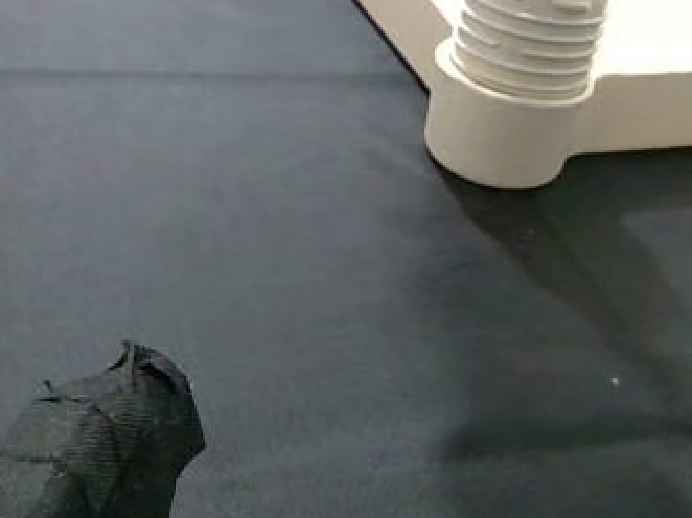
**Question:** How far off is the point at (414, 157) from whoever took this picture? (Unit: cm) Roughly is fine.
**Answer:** 30

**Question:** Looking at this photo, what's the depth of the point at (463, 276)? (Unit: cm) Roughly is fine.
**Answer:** 25

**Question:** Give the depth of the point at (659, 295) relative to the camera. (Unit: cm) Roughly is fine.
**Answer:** 25

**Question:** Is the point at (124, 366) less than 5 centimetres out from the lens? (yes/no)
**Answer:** No

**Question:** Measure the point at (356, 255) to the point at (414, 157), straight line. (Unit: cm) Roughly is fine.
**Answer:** 6

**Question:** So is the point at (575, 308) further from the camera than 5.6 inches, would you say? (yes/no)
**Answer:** Yes

